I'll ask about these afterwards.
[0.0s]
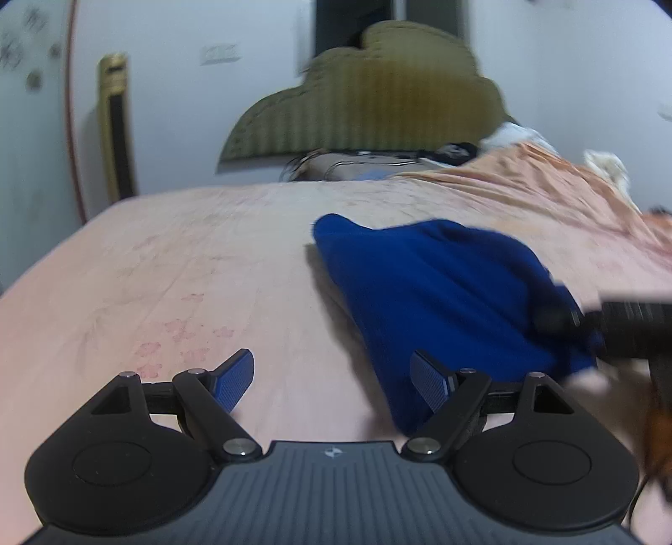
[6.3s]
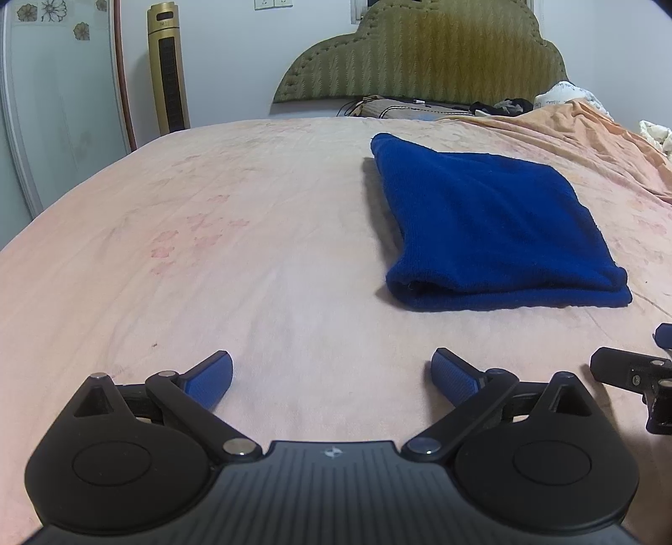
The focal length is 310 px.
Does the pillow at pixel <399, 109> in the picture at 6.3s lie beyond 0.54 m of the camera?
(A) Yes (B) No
A
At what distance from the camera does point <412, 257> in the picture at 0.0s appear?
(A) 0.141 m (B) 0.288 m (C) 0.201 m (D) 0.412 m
B
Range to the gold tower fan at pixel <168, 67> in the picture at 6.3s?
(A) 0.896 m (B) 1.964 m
A
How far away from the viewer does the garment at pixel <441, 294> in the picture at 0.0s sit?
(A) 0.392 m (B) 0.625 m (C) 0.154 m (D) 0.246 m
D
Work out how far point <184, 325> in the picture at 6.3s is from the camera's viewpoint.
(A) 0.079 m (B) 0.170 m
B
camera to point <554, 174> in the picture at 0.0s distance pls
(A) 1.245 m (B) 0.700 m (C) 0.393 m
B
